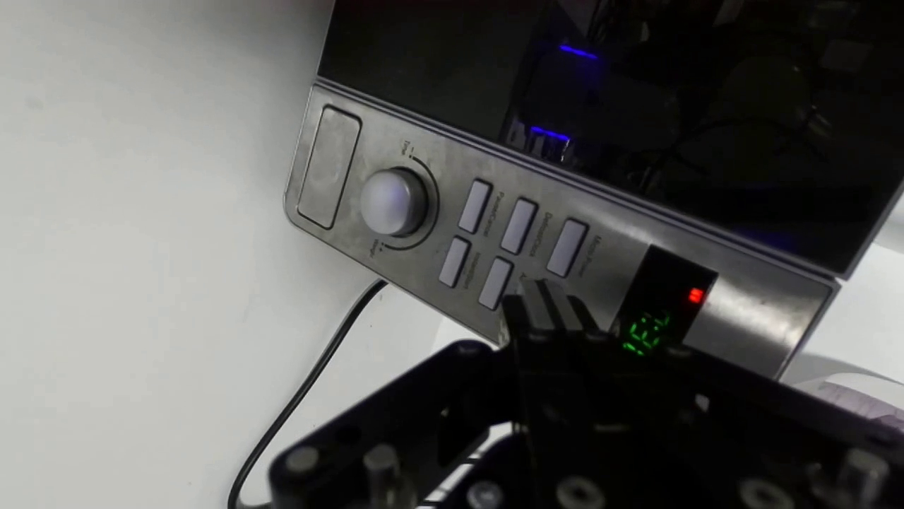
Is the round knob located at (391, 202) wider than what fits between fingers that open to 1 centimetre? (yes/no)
yes
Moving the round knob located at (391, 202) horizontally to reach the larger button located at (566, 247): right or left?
right
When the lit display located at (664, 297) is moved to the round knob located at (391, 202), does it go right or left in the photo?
left
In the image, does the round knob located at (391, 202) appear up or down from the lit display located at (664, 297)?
up
